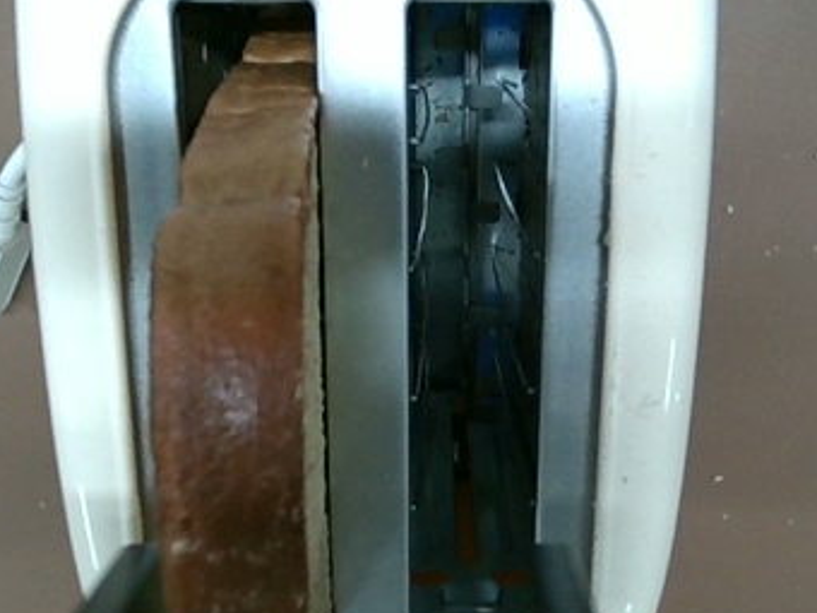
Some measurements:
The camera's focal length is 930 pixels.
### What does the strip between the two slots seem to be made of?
Silvery metal

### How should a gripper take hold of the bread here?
Pinch the part sticking up gently by its two flat faces and lift straight up so it doesn't tear.

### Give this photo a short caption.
Bread in one slot of a toaster

### Using the camera on my hand, how far up or down is the slice at (239, 419) from where I point, in cm? Return JSON. Use signs: + is down.
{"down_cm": -4.3}

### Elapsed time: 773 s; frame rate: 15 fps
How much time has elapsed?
The elapsed time is 773 s.

### Sideways distance, fingertips to the slice at (239, 419), in cm? Return JSON. Positive means right.
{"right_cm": -1.1}

